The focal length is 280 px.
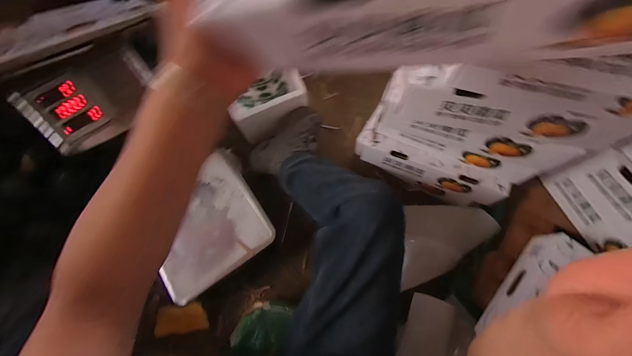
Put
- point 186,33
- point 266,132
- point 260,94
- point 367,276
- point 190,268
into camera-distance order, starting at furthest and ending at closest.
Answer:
point 260,94, point 266,132, point 190,268, point 367,276, point 186,33

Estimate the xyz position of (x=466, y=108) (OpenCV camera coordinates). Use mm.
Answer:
(249, -115, 459)

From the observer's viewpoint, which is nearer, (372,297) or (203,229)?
(372,297)

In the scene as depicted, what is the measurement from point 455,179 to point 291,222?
1.483 ft

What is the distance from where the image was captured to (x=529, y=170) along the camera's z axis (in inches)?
22.89

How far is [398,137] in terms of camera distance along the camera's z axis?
0.674 m

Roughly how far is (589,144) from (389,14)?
1.737ft

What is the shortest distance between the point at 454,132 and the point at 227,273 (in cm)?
62.4

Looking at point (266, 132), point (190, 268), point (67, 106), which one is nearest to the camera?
point (67, 106)

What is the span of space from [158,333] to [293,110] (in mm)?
697

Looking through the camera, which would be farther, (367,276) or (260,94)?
(260,94)

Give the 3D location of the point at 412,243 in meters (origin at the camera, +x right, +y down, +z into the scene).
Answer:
(0.245, 0.166, 0.708)

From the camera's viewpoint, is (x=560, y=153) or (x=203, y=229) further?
(x=203, y=229)

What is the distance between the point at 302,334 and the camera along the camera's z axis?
1.655 ft

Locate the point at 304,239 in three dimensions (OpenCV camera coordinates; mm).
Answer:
(-33, 175, 794)

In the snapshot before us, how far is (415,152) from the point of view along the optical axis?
679 millimetres

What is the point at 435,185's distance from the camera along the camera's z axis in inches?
28.44

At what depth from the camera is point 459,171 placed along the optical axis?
664 millimetres

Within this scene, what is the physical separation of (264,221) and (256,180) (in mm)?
154

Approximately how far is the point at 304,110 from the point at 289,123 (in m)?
0.062

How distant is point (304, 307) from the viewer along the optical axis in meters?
0.553

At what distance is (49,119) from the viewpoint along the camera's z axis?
572 millimetres

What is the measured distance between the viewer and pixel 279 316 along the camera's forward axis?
23.51 inches
